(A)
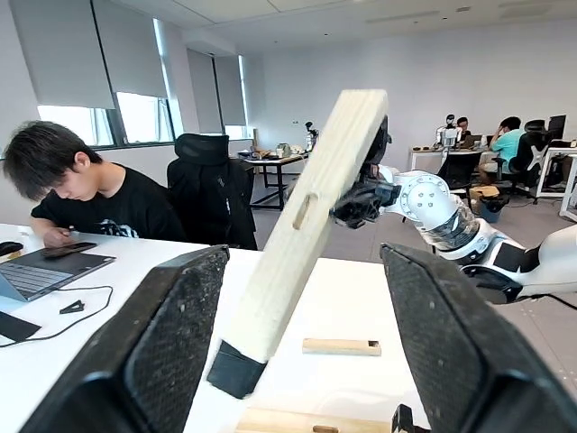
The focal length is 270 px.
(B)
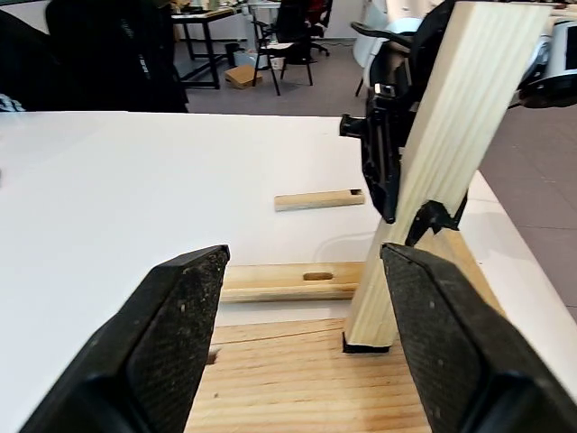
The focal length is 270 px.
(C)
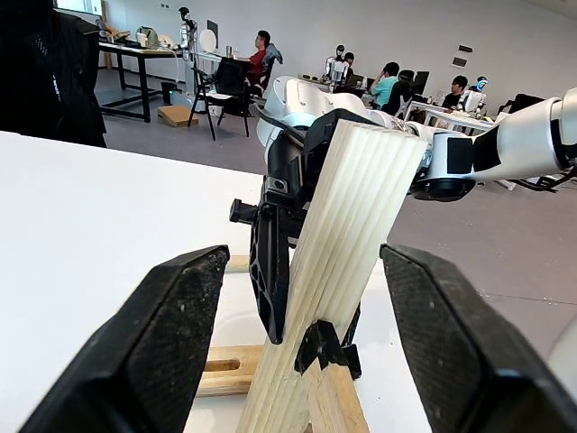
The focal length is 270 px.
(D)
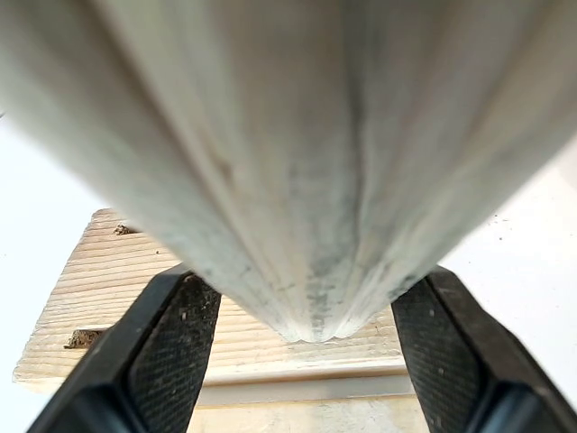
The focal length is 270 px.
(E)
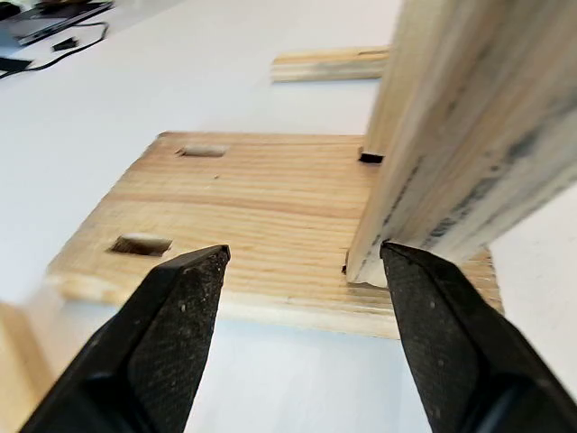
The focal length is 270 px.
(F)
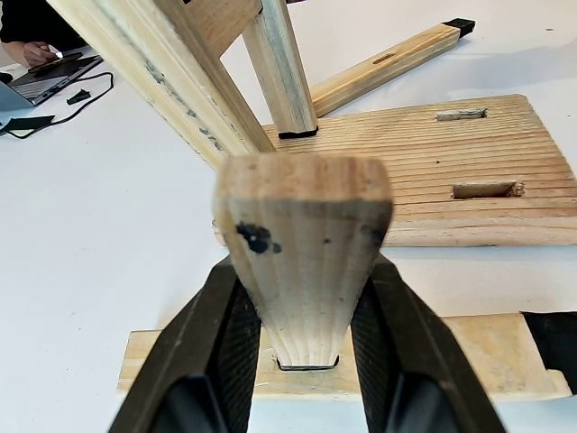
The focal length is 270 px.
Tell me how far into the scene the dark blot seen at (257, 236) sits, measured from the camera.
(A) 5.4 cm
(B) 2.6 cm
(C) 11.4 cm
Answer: (A)
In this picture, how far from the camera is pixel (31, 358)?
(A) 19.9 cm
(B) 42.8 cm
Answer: (A)
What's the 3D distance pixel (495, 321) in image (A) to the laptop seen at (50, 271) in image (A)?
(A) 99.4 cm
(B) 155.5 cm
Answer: (A)
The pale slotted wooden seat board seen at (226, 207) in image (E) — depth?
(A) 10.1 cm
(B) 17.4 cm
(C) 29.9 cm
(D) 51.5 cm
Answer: (B)
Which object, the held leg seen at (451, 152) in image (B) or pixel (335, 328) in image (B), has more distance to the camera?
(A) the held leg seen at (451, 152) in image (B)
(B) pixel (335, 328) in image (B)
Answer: (B)
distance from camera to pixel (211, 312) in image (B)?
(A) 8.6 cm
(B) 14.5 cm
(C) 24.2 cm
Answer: (A)
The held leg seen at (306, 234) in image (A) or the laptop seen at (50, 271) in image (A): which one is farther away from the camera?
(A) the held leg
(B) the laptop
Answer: (B)
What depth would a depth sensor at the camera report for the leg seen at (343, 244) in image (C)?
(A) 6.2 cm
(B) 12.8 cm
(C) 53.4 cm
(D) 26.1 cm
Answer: (B)
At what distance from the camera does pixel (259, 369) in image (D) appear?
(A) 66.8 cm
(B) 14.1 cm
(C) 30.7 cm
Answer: (B)
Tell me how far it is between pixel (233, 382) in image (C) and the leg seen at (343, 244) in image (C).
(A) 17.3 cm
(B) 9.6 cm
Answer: (A)
